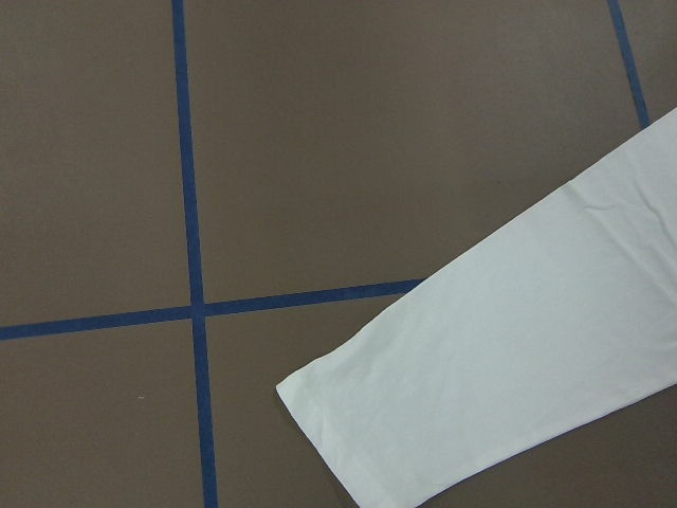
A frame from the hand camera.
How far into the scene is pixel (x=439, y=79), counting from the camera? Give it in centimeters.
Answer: 43.3 cm.
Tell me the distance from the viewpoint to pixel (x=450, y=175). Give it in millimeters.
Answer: 416 mm.
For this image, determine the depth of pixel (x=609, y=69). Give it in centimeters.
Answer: 44.5 cm.
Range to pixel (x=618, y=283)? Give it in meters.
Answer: 0.403 m.
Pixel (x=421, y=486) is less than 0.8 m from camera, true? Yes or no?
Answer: Yes.
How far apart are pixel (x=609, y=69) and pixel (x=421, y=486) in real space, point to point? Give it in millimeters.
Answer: 395 mm.
